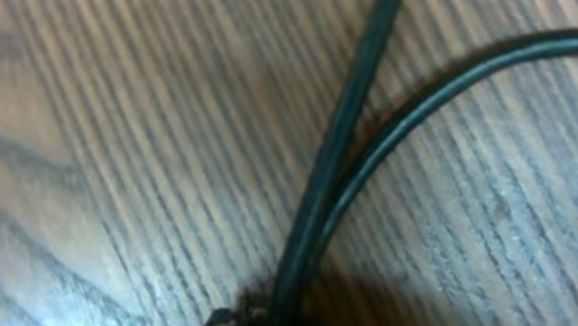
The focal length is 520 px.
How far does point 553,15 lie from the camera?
94 millimetres

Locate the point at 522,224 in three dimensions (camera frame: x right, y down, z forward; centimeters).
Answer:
(4.2, 1.1, 9.5)

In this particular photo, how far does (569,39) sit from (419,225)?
0.043 m

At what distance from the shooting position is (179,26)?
0.332 ft

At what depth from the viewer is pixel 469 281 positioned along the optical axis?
9.6 centimetres

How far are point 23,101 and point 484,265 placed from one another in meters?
0.096

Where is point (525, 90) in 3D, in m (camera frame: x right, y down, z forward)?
(0.043, -0.013, 0.095)

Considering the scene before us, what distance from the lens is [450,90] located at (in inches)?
3.75

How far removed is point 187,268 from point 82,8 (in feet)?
0.185

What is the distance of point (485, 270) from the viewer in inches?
3.78

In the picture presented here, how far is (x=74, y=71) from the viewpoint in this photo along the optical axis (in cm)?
10.4

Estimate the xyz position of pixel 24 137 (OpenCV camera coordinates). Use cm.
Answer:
(-5.4, -0.5, 10.5)

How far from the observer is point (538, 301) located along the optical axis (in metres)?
0.095

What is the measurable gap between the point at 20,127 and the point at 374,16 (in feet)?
0.244

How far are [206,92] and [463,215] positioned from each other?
54 millimetres

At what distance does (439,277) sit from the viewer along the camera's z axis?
9.7cm

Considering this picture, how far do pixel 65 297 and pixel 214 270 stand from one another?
0.031m

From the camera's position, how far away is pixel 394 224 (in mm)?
98
